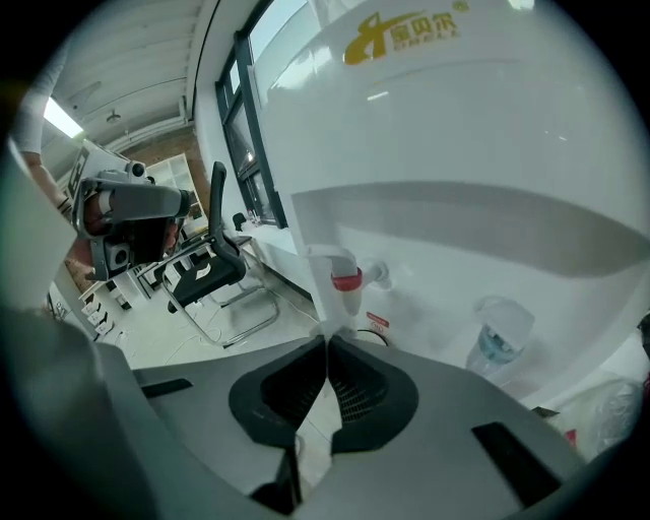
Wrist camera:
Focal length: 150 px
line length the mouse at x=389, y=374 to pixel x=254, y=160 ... mouse not found
